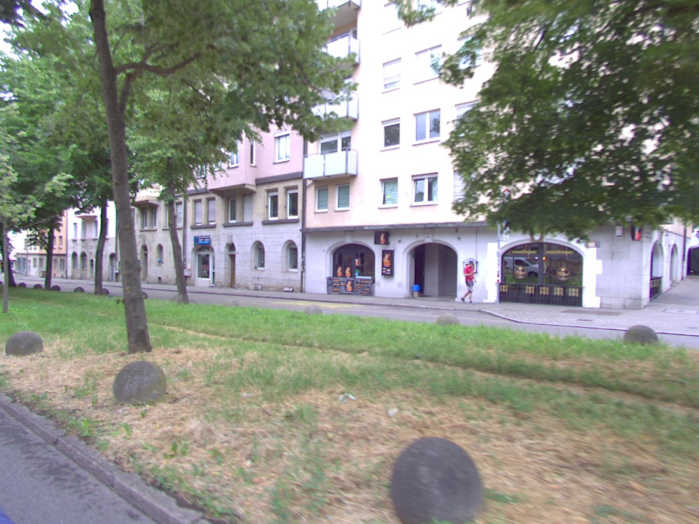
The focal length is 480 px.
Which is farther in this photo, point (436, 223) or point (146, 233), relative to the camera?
point (146, 233)

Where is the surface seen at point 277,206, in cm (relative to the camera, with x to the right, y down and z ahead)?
(-466, -349, 3112)

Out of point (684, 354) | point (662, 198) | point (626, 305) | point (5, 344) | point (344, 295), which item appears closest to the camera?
point (662, 198)

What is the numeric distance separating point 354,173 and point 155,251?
2282 cm

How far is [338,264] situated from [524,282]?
9.40 m

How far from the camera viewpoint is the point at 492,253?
63.0ft

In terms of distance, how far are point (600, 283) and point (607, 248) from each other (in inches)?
47.4

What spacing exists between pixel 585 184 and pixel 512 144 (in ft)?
3.84

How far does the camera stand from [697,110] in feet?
15.2

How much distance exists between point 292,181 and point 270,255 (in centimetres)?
454

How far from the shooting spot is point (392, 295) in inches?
890

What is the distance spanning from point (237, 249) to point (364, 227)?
460 inches

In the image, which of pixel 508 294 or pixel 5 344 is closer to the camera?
pixel 5 344

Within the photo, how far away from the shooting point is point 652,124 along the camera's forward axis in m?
4.75

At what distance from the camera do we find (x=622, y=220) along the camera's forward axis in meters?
5.12

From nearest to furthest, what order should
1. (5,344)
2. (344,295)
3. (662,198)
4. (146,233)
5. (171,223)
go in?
(662,198)
(5,344)
(344,295)
(171,223)
(146,233)

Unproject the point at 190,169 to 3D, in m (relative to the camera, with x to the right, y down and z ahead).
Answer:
(-5.35, -3.05, 16.15)

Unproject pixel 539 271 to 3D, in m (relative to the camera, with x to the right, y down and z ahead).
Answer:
(7.32, 0.37, 18.21)

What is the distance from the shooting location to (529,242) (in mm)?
18360

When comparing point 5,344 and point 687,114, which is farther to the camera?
point 5,344

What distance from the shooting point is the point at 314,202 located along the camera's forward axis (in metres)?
26.3

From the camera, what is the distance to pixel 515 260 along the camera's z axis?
75.3 feet

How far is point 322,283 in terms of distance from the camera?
25826 millimetres
